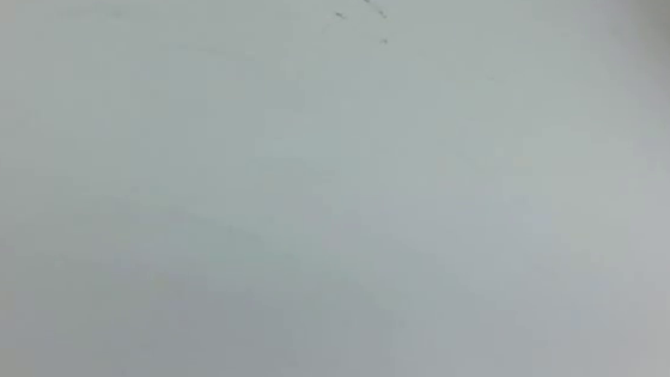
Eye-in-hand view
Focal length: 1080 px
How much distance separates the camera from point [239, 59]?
Around 268 millimeters.

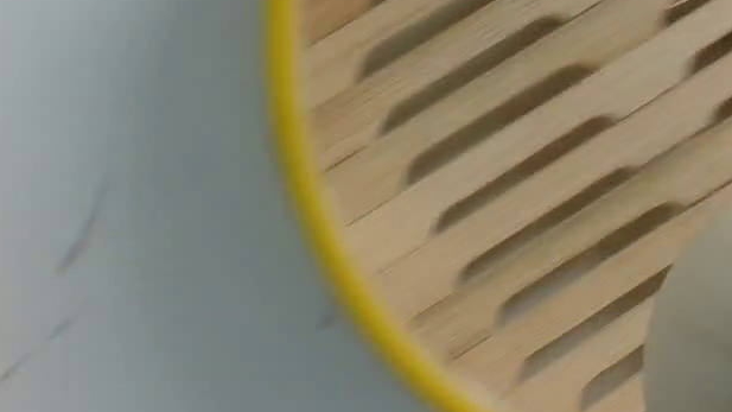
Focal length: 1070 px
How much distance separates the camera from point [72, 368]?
Around 295 millimeters.

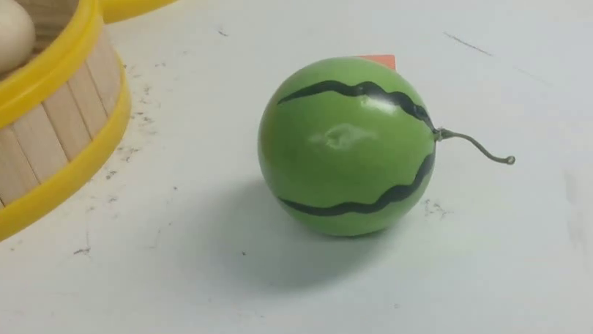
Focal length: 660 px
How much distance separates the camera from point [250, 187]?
Around 333 millimeters.

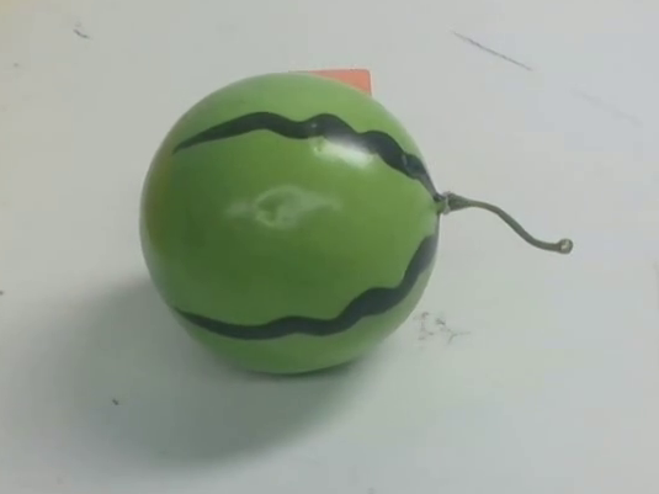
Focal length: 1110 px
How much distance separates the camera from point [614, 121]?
Around 383 millimeters.

